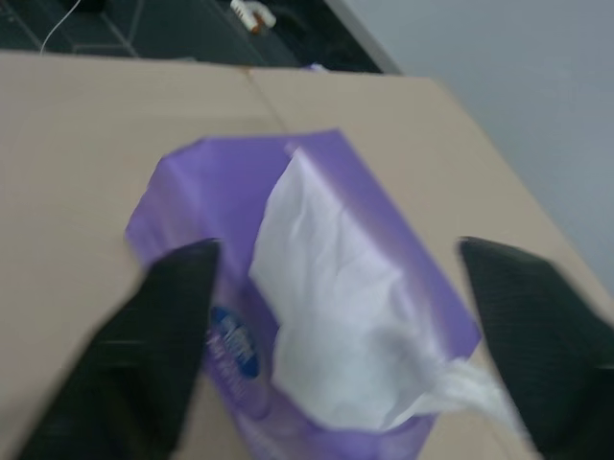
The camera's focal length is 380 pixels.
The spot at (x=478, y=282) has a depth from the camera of 0.094 meters.
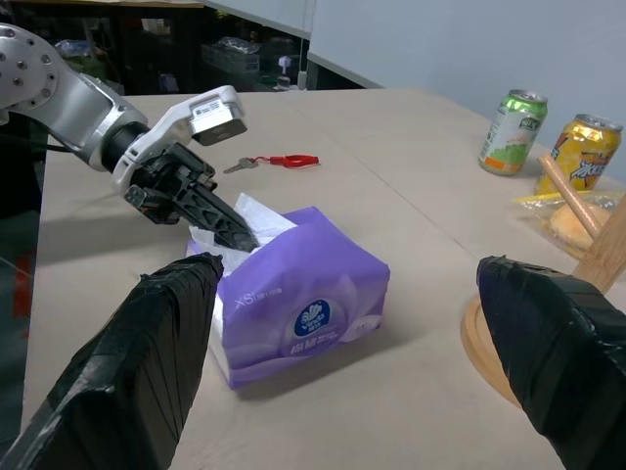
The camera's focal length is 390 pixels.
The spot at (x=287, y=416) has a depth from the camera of 0.237 meters.
